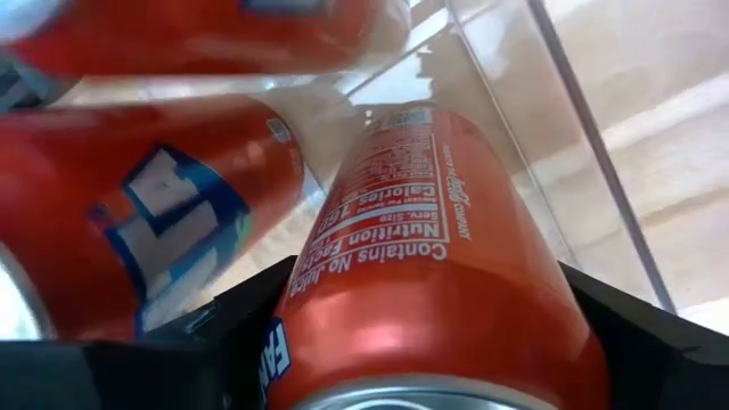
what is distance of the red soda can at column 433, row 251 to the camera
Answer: 0.063 meters
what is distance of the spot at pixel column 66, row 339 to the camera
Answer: 0.068 meters
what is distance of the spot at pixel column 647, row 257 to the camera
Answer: 0.161 meters
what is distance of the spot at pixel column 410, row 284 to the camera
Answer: 0.059 meters
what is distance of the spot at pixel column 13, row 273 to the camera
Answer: 0.063 meters
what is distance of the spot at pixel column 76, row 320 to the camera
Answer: 0.070 meters
